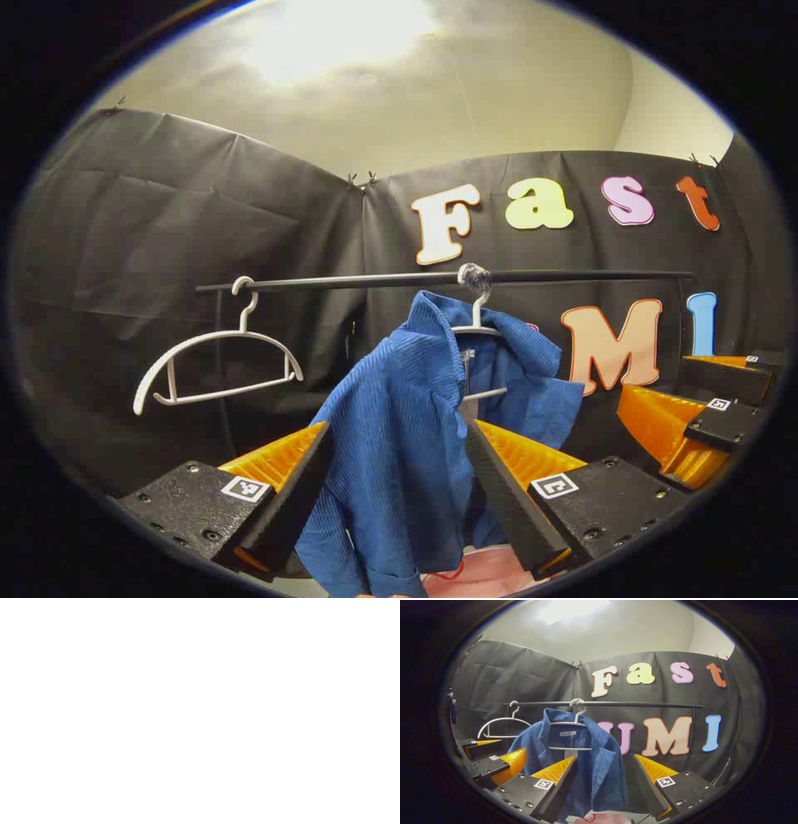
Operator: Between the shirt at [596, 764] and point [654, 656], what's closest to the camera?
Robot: the shirt at [596, 764]
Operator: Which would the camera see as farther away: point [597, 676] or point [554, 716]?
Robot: point [597, 676]
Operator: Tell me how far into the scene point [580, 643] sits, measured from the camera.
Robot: approx. 44.9 inches
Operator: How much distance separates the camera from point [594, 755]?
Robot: approx. 13.4 inches
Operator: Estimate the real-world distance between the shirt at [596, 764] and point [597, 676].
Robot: approx. 39.0 inches
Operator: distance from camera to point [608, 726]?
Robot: approx. 32.8 inches
